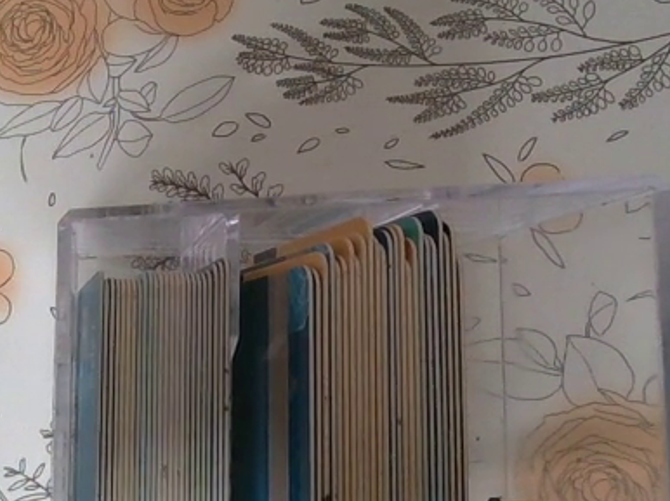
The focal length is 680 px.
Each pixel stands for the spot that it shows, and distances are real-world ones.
the spot at pixel (137, 357) ↔ the spot at pixel (125, 380) distance	4mm
the spot at pixel (632, 26) ↔ the box seen at (580, 387) distance	89mm
the spot at pixel (481, 273) ↔ the spot at pixel (519, 92) distance	46mm
the spot at pixel (23, 221) ↔ the spot at pixel (603, 14) distance	154mm
